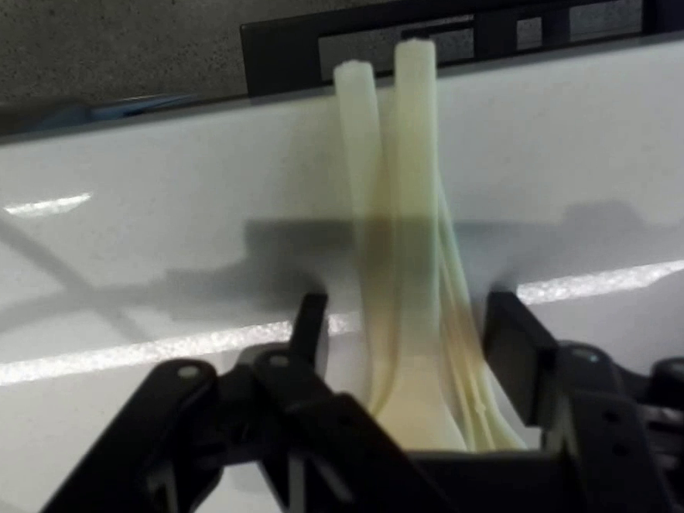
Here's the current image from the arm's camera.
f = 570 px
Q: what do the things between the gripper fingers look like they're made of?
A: They look like plastic, possibly a bioplastic.
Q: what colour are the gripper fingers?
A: Black
Q: From the camera's point of view, is the pale utensils at (x=415, y=204) or the spot at pixel (x=353, y=350) farther away?
A: the spot at pixel (x=353, y=350)
Q: Measure how far the pale utensils at (x=415, y=204) and the spot at pixel (x=353, y=350) are from each other. (in inches) A rough figure will do.
A: 2 in
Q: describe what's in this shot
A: A few pale utensils with long handles lie together on a glossy white surface between two dark gripper fingers, with a dark slotted piece and a speckled grey floor past the surface's edge.
